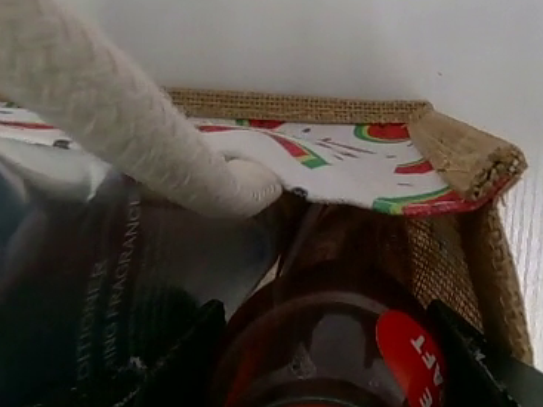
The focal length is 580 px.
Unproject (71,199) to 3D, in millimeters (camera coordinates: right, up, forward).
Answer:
(-31, 1, 96)

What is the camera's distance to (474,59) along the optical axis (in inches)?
9.62

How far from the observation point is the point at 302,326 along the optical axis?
0.341 ft

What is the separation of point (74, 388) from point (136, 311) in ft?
0.083

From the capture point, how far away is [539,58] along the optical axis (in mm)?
241

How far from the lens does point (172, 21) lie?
0.260 meters

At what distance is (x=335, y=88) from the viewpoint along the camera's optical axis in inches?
10.01

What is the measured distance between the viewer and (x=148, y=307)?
120 millimetres

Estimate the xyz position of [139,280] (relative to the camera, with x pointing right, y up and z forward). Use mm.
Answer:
(-25, -15, 115)

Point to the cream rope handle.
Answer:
(56, 79)

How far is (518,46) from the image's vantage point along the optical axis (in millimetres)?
241

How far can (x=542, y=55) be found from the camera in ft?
0.788

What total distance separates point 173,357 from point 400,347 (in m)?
0.041

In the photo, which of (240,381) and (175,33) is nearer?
(240,381)

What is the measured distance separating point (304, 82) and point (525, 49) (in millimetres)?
97

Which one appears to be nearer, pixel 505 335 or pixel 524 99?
pixel 505 335

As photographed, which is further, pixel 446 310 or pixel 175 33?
pixel 175 33

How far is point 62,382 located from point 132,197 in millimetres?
34
